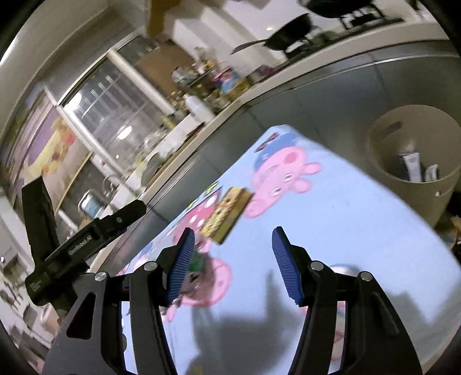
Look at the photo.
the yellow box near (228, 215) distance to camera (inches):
13.0
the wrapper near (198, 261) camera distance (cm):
28.3
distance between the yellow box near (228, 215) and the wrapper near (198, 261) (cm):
10.2
